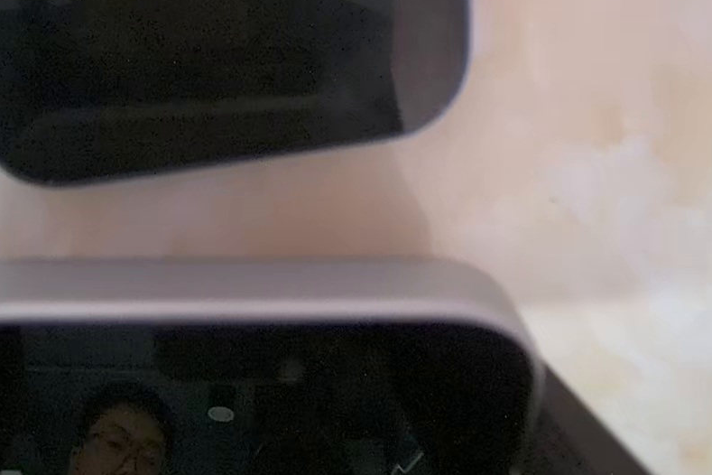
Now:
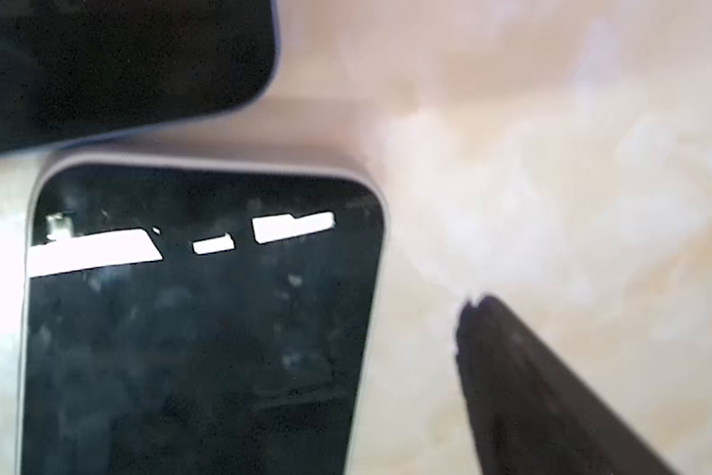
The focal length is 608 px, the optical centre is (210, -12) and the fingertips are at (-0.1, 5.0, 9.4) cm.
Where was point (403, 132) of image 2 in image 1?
[602, 168]
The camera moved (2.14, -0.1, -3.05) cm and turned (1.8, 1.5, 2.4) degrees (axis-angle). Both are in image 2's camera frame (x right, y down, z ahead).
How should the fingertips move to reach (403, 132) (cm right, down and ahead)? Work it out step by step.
Same point in image 1: (602, 168)
Lens distortion: small
Without the rotation = (602, 168) rotated by (-1.8, -1.5, -2.4) degrees = (591, 170)
Parallax in x = 591 - 403 = 188 px
Pixels from centre = 591 - 210 = 381 px
Depth = (focal length * move right - pixels from centre * move ahead) / parallax = (608 * 2.14 - 381 * (-3.05)) / 188 = (1301.12 - (-1162.05)) / 188 = 2463.17 / 188 = 13.1 cm
Right of the camera ~ 4.2 cm
Down from the camera ~ 2.9 cm
From the fingertips = (right, down, depth) - fingertips = (4.2, 2.9, 13.1) - (-0.1, 5.0, 9.4) = (4.3, -2.1, 3.7) cm
Between the fingers? no
